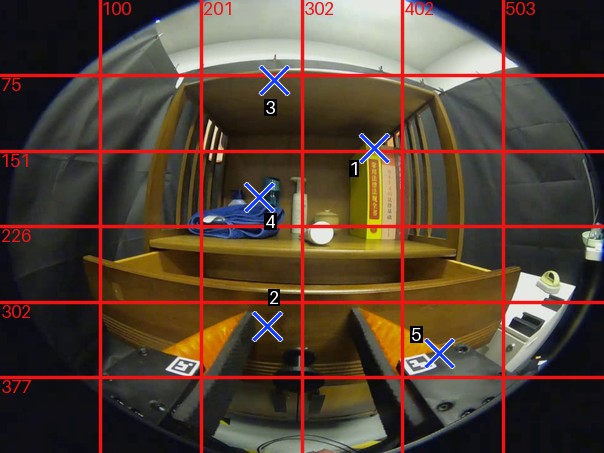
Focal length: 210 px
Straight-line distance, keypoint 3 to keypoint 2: 450 mm.
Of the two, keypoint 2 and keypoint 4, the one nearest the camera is keypoint 2.
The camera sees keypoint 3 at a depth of 304 mm.
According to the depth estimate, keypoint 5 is 61 mm from the camera.
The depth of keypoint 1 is 460 mm.
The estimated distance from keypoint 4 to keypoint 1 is 395 mm.
